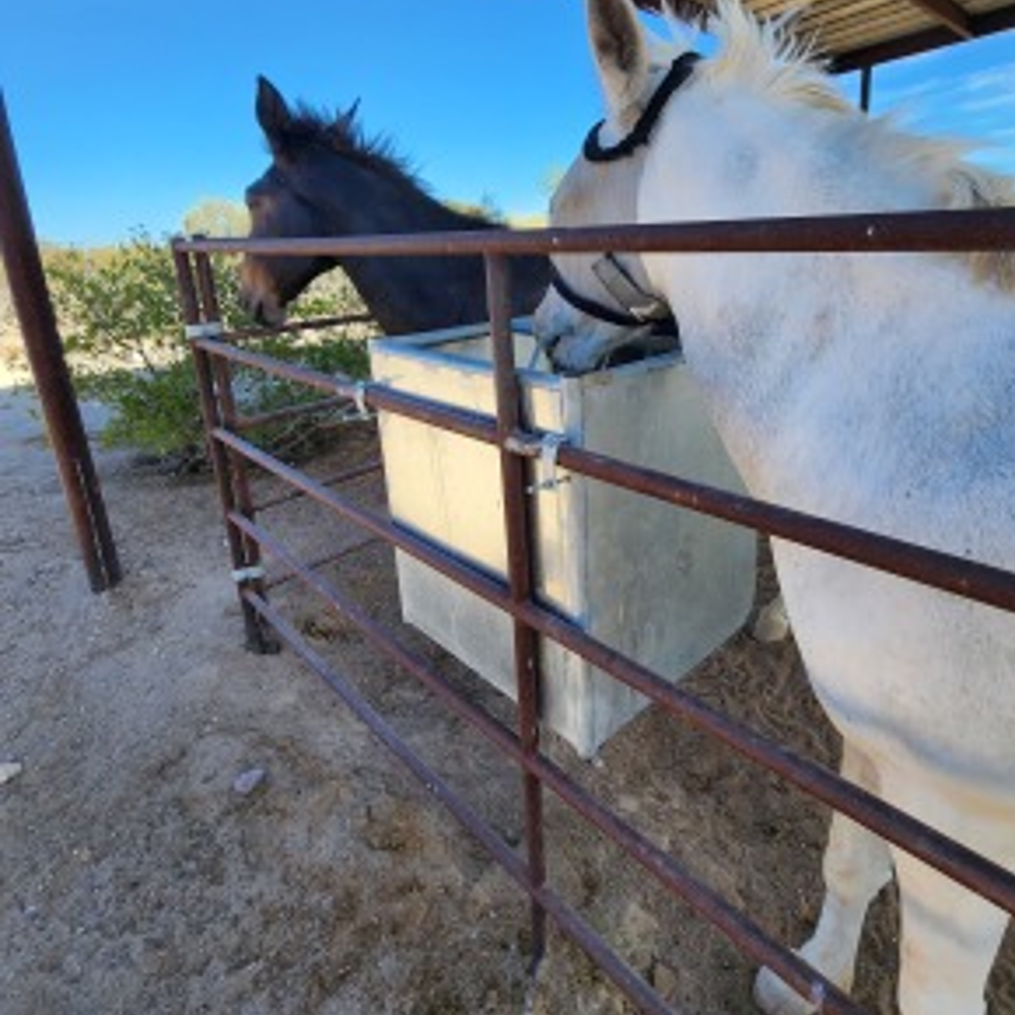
Input: What's the end-to-end length of the vertical gate post @ column 516, row 575?
Output: Approximately 1.34 meters.
